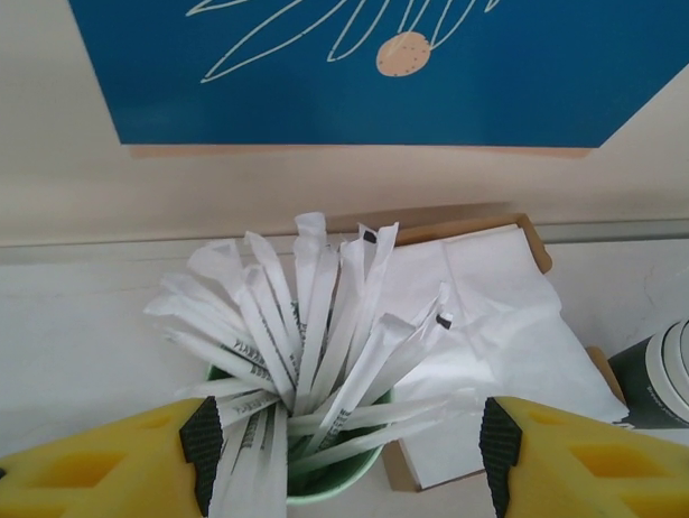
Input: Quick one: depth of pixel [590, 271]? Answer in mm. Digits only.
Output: 507
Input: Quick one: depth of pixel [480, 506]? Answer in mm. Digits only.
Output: 372
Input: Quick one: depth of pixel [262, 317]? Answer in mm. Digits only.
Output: 224
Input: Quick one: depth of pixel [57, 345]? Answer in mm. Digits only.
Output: 363
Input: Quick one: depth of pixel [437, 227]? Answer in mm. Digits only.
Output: 431
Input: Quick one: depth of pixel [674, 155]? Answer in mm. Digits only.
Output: 449
